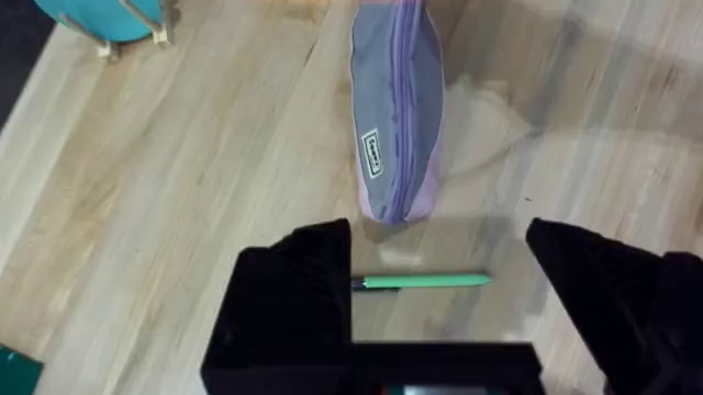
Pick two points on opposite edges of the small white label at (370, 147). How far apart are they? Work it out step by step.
Real span: about 3.9 cm
Opposite edges: (368, 131), (374, 176)
Span in pixels = sqrt((374 - 368)^2 + (176 - 131)^2) = 45 px
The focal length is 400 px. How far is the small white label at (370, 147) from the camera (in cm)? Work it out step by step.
Depth = focal length * real span / span in pixels = 400 * 3.9 / 45 = 34.7 cm
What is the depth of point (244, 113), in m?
0.431
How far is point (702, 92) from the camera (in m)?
0.366
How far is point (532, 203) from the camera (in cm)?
37.4
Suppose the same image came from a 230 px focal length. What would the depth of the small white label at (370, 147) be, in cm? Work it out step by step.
Depth = focal length * real span / span in pixels = 230 * 3.9 / 45 = 19.9 cm
